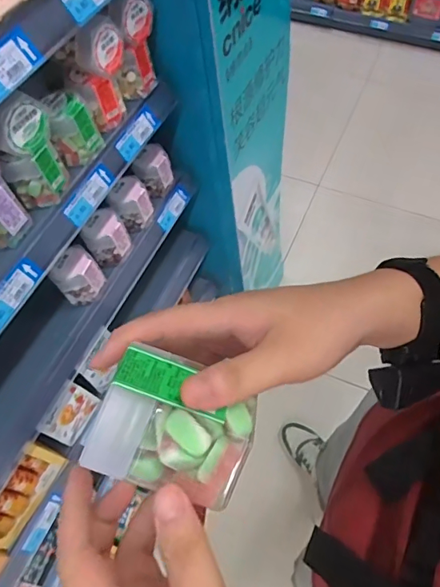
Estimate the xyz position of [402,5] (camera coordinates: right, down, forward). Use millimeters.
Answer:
(950, -1501, 2247)

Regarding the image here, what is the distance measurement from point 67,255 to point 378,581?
2.110 ft

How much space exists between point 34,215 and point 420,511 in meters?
0.575

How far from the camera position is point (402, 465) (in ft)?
1.206

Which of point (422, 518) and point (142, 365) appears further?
point (422, 518)

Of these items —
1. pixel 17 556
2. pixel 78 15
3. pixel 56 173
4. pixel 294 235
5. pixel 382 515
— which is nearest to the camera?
pixel 382 515

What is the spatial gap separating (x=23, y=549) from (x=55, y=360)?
332 mm

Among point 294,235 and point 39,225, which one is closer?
point 39,225

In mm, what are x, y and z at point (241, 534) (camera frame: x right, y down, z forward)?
(70, 687, 1432)

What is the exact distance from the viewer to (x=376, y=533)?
363 millimetres

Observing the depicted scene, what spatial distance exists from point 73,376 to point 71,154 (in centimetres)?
43.0

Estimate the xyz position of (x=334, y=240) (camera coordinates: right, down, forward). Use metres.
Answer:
(0.515, -0.242, 2.034)

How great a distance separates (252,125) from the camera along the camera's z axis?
3.133 ft

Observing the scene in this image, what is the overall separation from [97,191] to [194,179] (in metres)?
0.357

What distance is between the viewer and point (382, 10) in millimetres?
2392

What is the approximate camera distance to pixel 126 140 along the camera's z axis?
73.5 cm

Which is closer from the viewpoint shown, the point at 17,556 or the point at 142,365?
the point at 142,365

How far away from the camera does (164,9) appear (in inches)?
27.33

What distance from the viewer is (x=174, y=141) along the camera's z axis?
3.078ft

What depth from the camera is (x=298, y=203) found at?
2.036 metres

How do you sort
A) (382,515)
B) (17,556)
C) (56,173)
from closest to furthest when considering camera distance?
(382,515)
(56,173)
(17,556)

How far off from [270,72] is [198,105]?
7.46 inches

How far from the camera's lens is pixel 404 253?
6.393 feet
